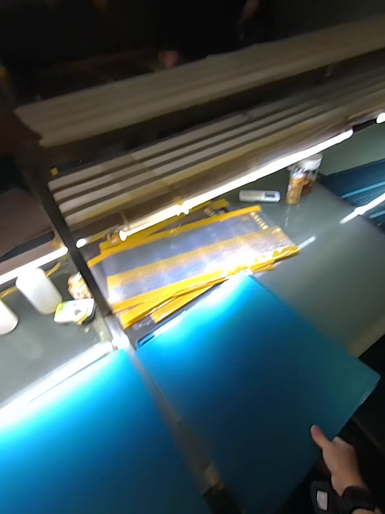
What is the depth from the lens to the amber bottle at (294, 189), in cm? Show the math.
Edges: (300, 169), (290, 205)
Physical size across the line of sight ≈ 15.5 cm
Size in pixels = √((300 − 290)² + (205 − 169)²) = 37 px
Focal length ≈ 280 px
Depth = focal length × physical size ÷ size in pixels = 280 × 15.5 ÷ 37 = 117.3 cm
